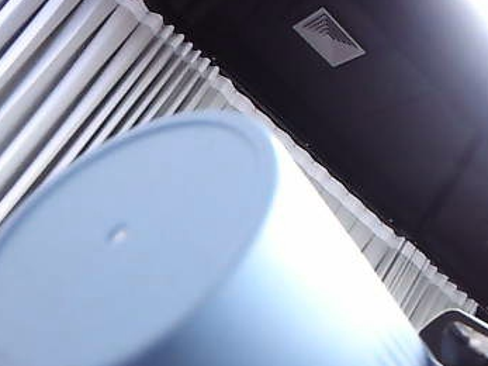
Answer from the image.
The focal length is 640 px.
Question: What planar nudge makes the fingers point straight at the pale blue ribbed cup seen at (156, 304)? Use a full sentence.
Answer: In the plane at right angles to the fingers, the tool must move to align with the pale blue ribbed cup seen at (156, 304) by 1.3 cm left and 3.0 cm up.

Question: Range to the pale blue ribbed cup seen at (156, 304)? Use a full sentence.
Answer: Relative to the camera, the pale blue ribbed cup seen at (156, 304) sits at a depth of 8.8 cm.

